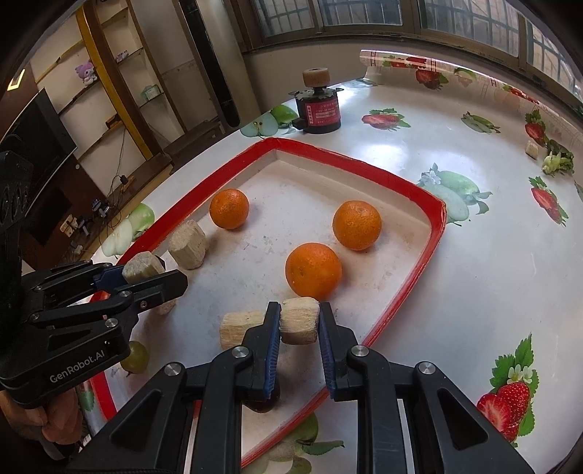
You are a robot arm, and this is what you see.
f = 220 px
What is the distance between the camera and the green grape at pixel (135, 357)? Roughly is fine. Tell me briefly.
Roughly 122 mm.
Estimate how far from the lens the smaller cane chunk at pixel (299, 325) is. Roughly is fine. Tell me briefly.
Roughly 109 mm.
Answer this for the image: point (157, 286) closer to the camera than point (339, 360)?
no
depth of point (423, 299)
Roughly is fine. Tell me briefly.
About 130 mm from the camera.
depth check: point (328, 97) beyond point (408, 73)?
no
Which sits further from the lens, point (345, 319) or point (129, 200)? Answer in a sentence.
Point (129, 200) is the more distant one.
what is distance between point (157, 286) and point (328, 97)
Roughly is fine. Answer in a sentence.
The distance is about 275 mm.
